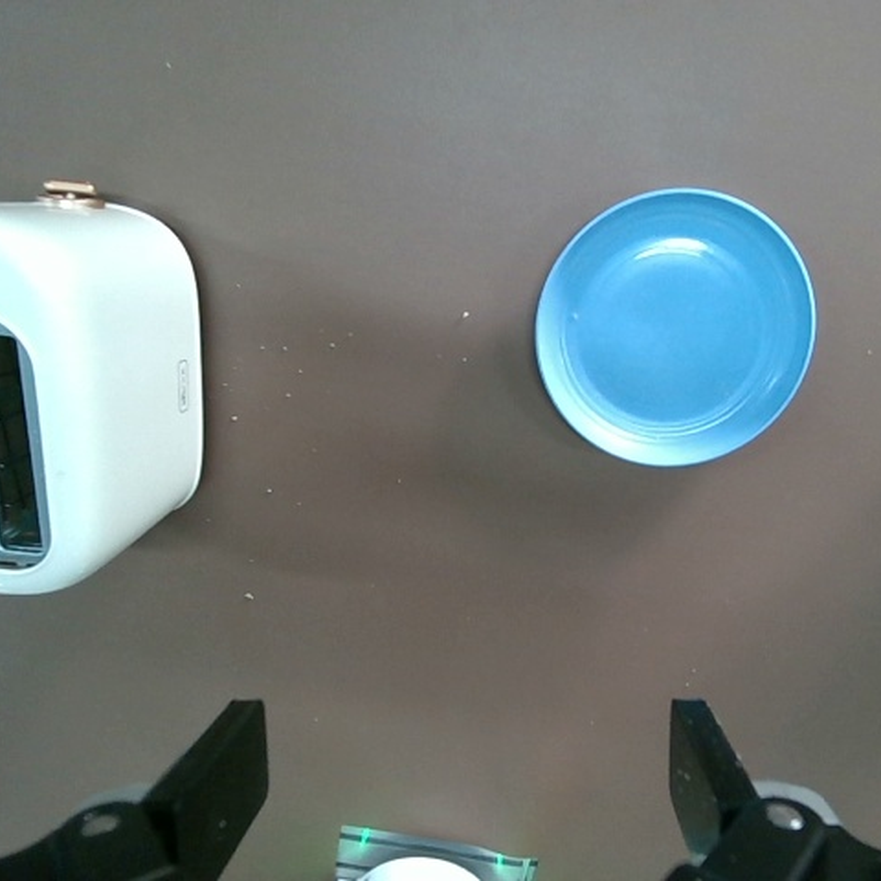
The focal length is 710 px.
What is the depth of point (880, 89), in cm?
47.6
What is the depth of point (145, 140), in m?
0.493
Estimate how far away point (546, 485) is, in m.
0.572
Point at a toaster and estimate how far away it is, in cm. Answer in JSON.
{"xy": [61, 368], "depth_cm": 38.0}
